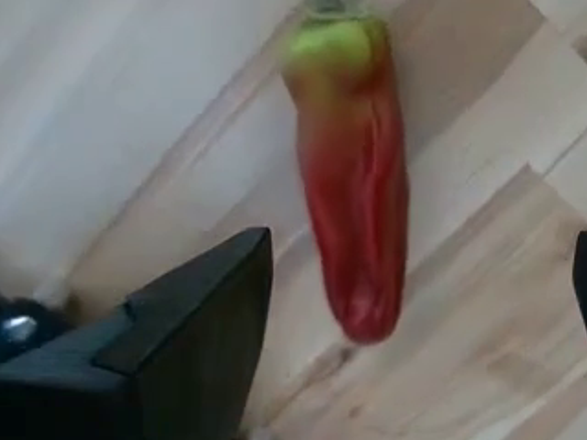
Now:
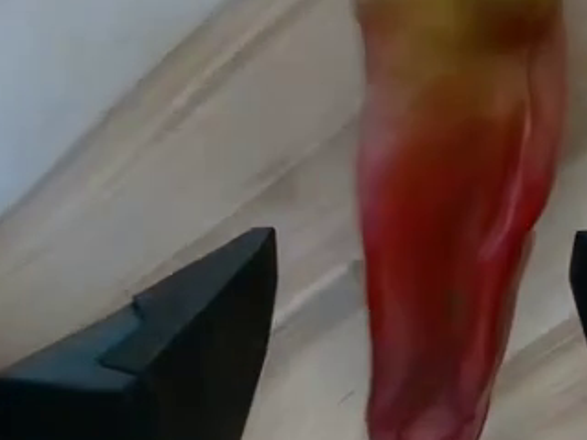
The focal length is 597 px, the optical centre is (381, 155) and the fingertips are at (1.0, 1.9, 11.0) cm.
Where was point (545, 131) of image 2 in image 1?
[391, 131]
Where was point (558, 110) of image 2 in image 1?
[395, 121]
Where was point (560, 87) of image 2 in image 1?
[395, 109]
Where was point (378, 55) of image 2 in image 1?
[299, 107]
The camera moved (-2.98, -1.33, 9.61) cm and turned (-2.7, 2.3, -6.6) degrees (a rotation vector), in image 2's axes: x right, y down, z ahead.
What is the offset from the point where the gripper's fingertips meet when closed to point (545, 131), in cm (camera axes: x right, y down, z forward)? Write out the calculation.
Same point in image 1: (391, 131)
Lens distortion: small
Corrected for the turn = (391, 131) rotated by (2.7, -2.3, 6.6) degrees = (371, 103)
Disparity in x = 371 - 545 = -174 px
Pixels from centre = 371 - 381 = -10 px
Depth = (focal length * move right - pixels from centre * move ahead) / disparity = (597 * (-2.98) - (-10) * 9.61) / (-174) = (-1779.06 - (-96.1)) / (-174) = -1682.96 / (-174) = 9.7 cm
Right of the camera = (x - centre x) * depth / focal length = (545 - 381) * 9.7 / 597 = 2.7 cm
Down from the camera = (y - centre y) * depth / focal length = (131 - 155) * 9.7 / 597 = -0.4 cm
Offset = (right, down, depth) - fingertips = (2.7, -0.4, 9.7) - (1.0, 1.9, 11.0) = (1.7, -2.3, -1.3) cm
Between the fingers? no
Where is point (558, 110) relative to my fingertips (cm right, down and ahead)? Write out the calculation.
Same point in image 1: (395, 121)
Lens distortion: small
Corrected for the turn = (395, 121) rotated by (2.7, -2.3, 6.6) degrees = (377, 93)
Disparity in x = 377 - 558 = -181 px
Pixels from centre = 377 - 381 = -4 px
Depth = (focal length * move right - pixels from centre * move ahead) / disparity = (597 * (-2.98) - (-4) * 9.61) / (-181) = (-1779.06 - (-38.44)) / (-181) = -1740.62 / (-181) = 9.6 cm
Right of the camera = (x - centre x) * depth / focal length = (558 - 381) * 9.6 / 597 = 2.8 cm
Down from the camera = (y - centre y) * depth / focal length = (110 - 155) * 9.6 / 597 = -0.7 cm
Offset = (right, down, depth) - fingertips = (2.8, -0.7, 9.6) - (1.0, 1.9, 11.0) = (1.8, -2.6, -1.4) cm
Between the fingers? no
